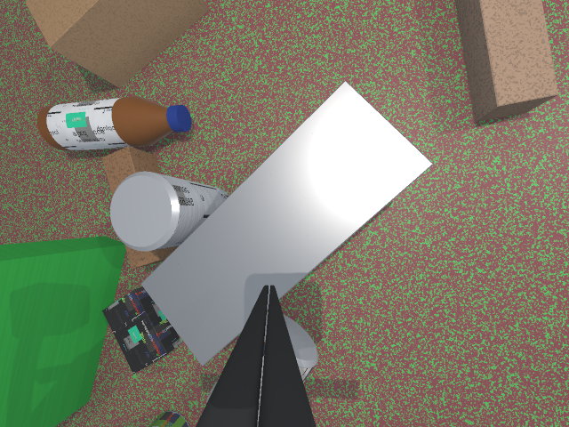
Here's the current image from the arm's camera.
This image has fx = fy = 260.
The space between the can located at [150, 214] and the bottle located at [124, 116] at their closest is 6.6 centimetres.
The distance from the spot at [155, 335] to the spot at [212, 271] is 17.3 centimetres.
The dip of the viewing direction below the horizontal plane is 78°.
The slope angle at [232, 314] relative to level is 0°.
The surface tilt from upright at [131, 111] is 66°.
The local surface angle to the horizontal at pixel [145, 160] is 90°.
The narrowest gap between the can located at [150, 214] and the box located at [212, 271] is 0.7 centimetres.
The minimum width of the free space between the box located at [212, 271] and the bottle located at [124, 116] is 12.5 centimetres.
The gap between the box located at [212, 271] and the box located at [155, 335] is 8.4 centimetres.
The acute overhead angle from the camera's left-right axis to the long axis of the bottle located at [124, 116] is 0°.
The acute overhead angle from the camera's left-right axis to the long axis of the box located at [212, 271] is 42°.
